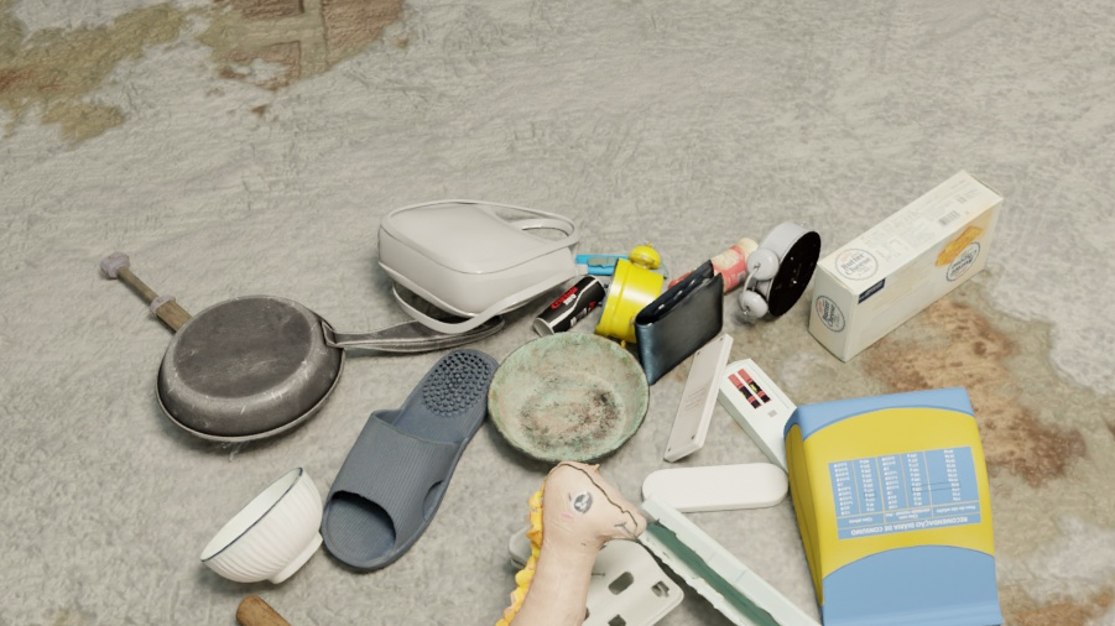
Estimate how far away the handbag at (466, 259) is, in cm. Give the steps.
Edge pixels: (379, 265), (576, 265)
Physical span: about 20.8 cm
Apparent span = 576 - 379 = 197 px
Focal length: about 1140 px
Distance = focal length * physical span / apparent span = 1140 * 20.8 / 197 = 120.4 cm
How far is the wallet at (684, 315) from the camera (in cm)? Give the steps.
Edge pixels: (637, 354), (724, 287)
Physical span: about 10.9 cm
Apparent span = sqrt((724 - 637)^2 + (354 - 287)^2) = 110 px
Distance = focal length * physical span / apparent span = 1140 * 10.9 / 110 = 113.0 cm
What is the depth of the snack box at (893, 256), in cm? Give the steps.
Edge pixels: (809, 327), (1002, 197)
Physical span: about 23.6 cm
Apparent span = sqrt((1002 - 809)^2 + (327 - 197)^2) = 233 px
Distance = focal length * physical span / apparent span = 1140 * 23.6 / 233 = 115.5 cm
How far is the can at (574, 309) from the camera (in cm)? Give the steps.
Edge pixels: (538, 335), (601, 281)
Physical span: about 8.7 cm
Apparent span = sqrt((601 - 538)^2 + (335 - 281)^2) = 83 px
Distance = focal length * physical span / apparent span = 1140 * 8.7 / 83 = 119.5 cm
